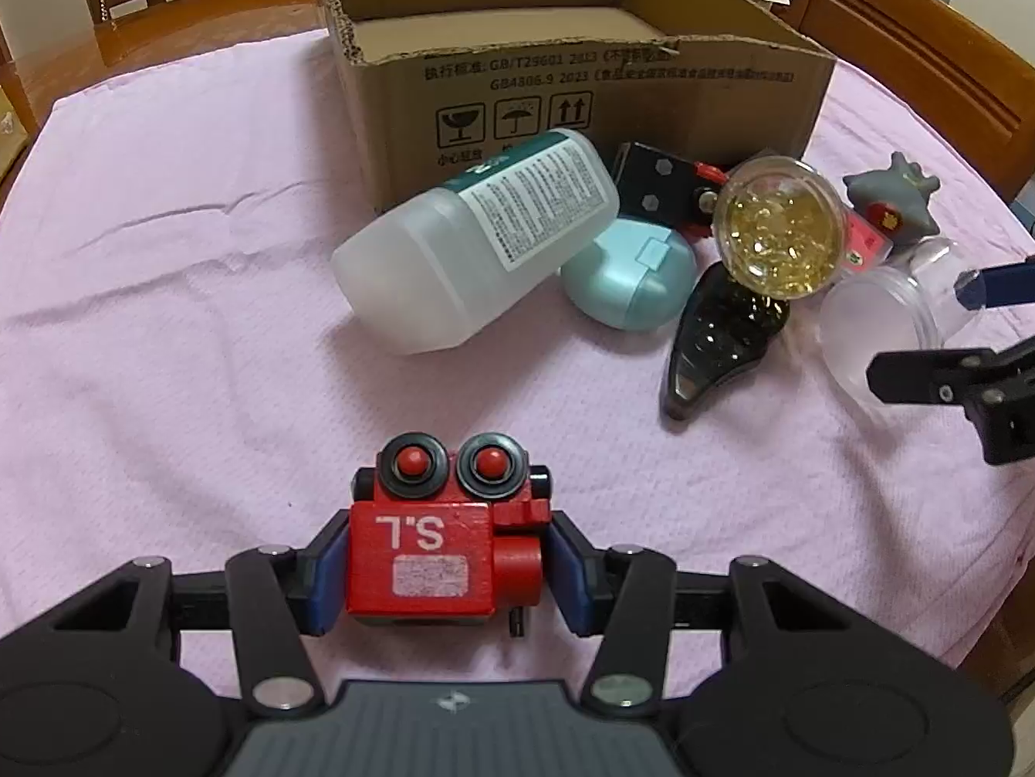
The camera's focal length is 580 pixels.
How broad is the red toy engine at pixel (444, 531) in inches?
1.9 inches
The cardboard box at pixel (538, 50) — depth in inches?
7.5 inches
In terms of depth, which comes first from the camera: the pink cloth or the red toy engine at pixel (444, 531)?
The red toy engine
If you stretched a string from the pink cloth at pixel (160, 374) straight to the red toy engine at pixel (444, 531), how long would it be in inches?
5.1 inches
